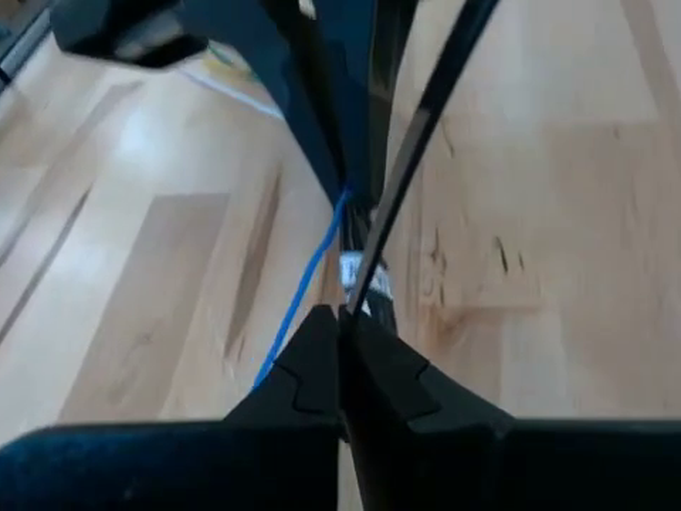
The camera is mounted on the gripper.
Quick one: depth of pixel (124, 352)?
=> About 17.5 cm.
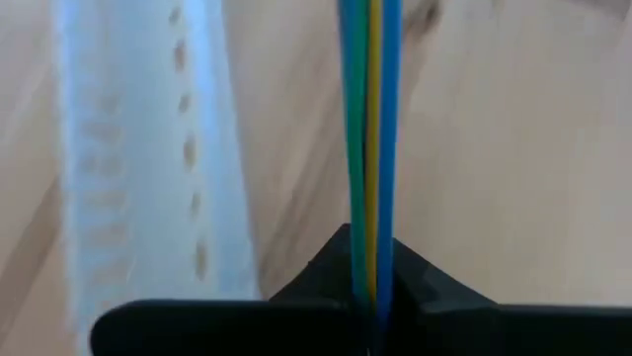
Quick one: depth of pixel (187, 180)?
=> About 15.1 cm.
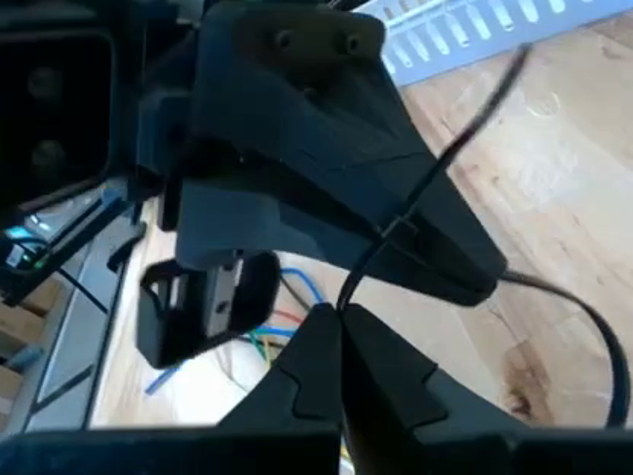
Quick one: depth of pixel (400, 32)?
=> About 32.2 cm.
